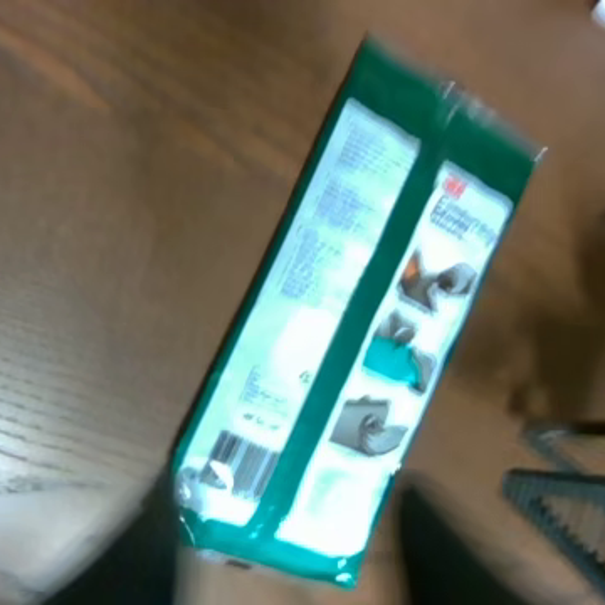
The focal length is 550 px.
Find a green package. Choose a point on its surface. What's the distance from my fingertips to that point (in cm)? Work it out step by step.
Where the fingertips would meet: at (285, 496), depth ≈ 9.5 cm
Green package: at (333, 353), depth ≈ 31.2 cm
Ahead = object depth − fingertip depth = 31.2 − 9.5 = 21.7 cm
Right of the fingertips ≈ 2.5 cm
Down from the fingertips ≈ -0.5 cm
Distance = √(ahead² + right² + down²) = √(21.7² + 2.5² + (-0.5)²) = 21.8 cm
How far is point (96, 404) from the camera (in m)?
0.284
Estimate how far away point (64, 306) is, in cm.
27.4
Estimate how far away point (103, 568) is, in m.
0.060
